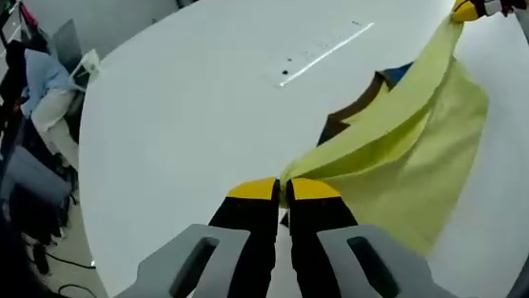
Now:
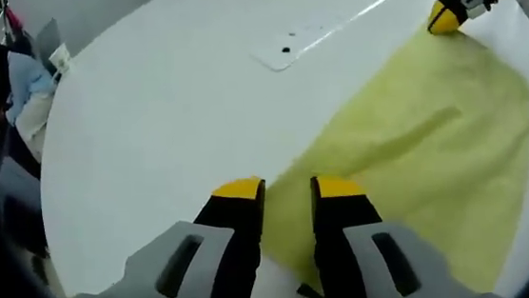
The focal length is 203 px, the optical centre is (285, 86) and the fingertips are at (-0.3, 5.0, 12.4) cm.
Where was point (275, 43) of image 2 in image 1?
[277, 66]
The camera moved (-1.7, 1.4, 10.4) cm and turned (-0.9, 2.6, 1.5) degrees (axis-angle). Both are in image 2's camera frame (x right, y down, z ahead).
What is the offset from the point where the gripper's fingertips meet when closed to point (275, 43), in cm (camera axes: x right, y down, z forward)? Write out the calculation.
Match in image 1: (277, 66)
Lens distortion: small
With the camera's turn undone = (277, 66) rotated by (0.9, -2.6, -1.5) degrees = (267, 63)
Disparity in y = 63 - 43 = 20 px
Pixels from centre = 63 - 86 = -23 px
Depth = (focal length * move down - pixels from centre * move ahead) / disparity = (203 * 1.4 - (-23) * 10.4) / 20 = (284.2 - (-239.2)) / 20 = 523.4 / 20 = 26.2 cm
Right of the camera = (x - centre x) * depth / focal length = (275 - 285) * 26.2 / 203 = -1.3 cm
Down from the camera = (y - centre y) * depth / focal length = (43 - 86) * 26.2 / 203 = -5.5 cm
From the fingertips = (right, down, depth) - fingertips = (-1.3, -5.5, 26.2) - (-0.3, 5.0, 12.4) = (-1.0, -10.5, 13.8) cm
Is that point where the fingertips would close? no
